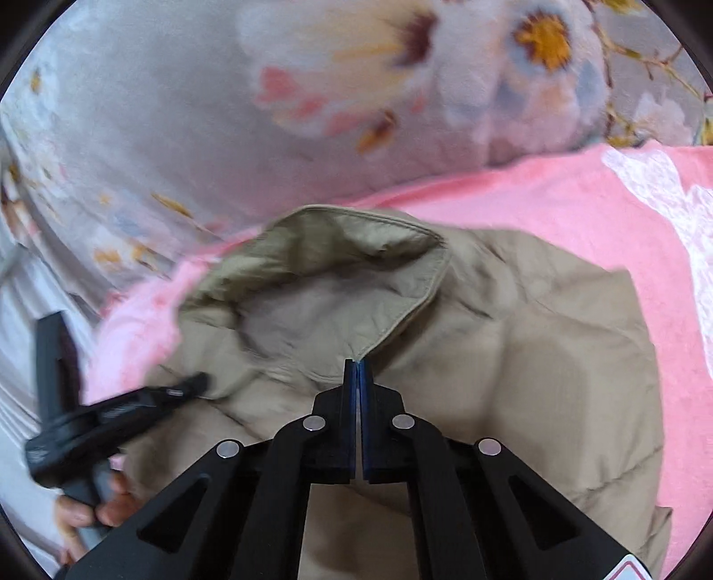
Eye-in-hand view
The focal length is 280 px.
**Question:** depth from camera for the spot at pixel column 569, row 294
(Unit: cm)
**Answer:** Approx. 11.2 centimetres.

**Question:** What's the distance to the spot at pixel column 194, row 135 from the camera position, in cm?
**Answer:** Approx. 21.2 centimetres.

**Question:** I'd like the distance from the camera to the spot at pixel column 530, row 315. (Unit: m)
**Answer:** Approx. 0.119 metres.

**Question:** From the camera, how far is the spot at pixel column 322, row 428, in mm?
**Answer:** Approx. 71 millimetres.

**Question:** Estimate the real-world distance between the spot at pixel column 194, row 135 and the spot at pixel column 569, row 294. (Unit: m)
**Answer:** Approx. 0.339 metres.

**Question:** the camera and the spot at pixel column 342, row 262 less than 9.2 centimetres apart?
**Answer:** No.

